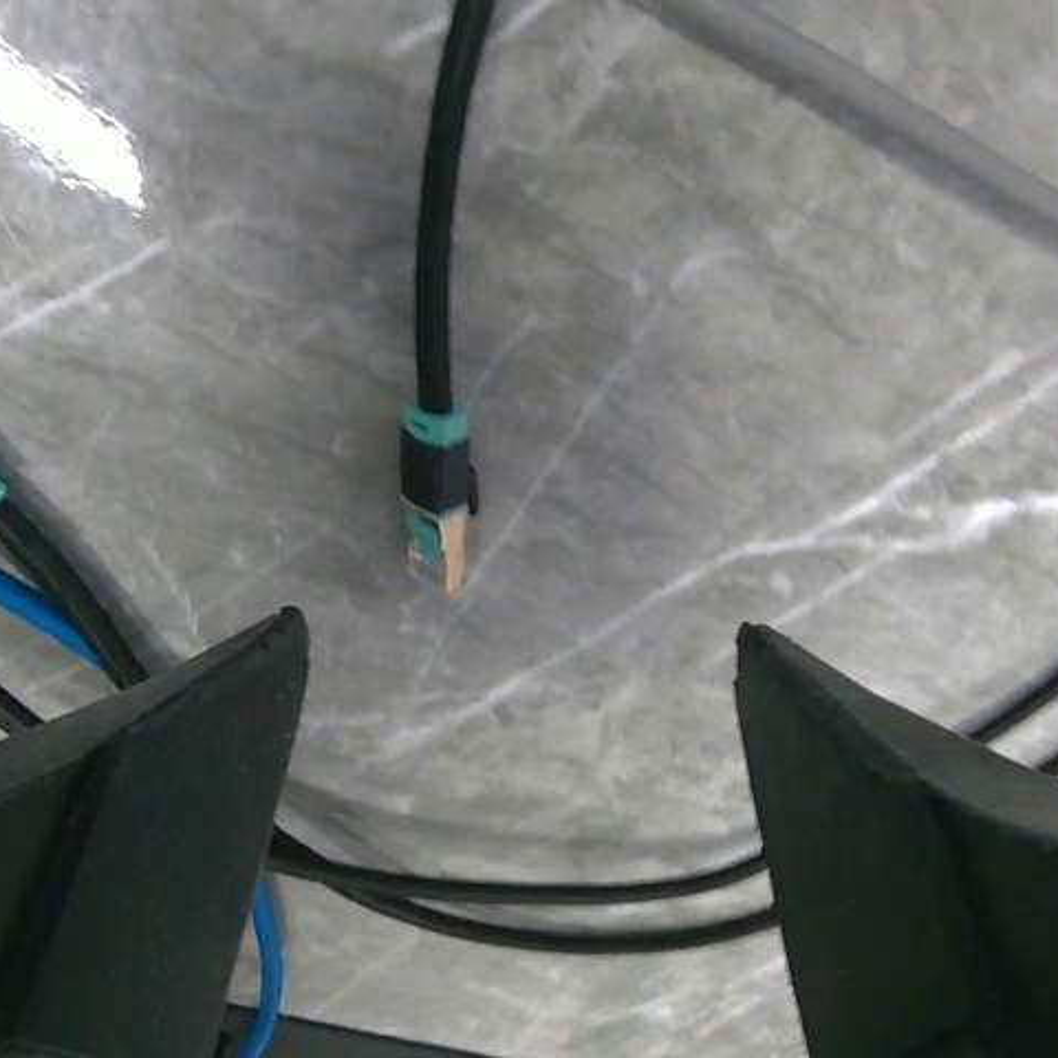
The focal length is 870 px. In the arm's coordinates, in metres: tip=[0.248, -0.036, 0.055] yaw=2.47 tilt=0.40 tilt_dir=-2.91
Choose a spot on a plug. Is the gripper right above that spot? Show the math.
Plug: pixel (435, 452)
Going straight down, the gripper lands at: (475, 510)
Offset right in the picture ≈ -0.008 m
Offset up in the picture ≈ 0.020 m
Picture right, in the arm's axes = (cos(yaw), sin(yaw)) = (cos(2.47), sin(2.47)) = (-0.783, 0.622)
Picture up, in the arm's axes = (-sin(yaw), cos(yaw)) = (-0.622, -0.783)
Move = offset right * picture right + offset up * picture up = -0.008 * (-0.783, 0.622) + 0.020 * (-0.622, -0.783) = (-0.006, -0.021) m
New position = tip + move = (0.248, -0.036) + (-0.006, -0.021) = (0.242, -0.057) m
Distance to move = sqrt((-0.006)^2 + (-0.021)^2) = 0.022 m
Lined up (within 0.02 m)? 0.022 >= 0.02, so no
